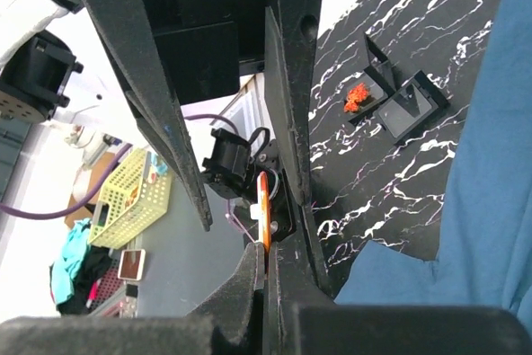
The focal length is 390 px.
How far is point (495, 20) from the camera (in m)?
0.45
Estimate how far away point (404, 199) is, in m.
0.46
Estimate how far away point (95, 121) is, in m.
0.47
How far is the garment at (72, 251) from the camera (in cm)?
117.4
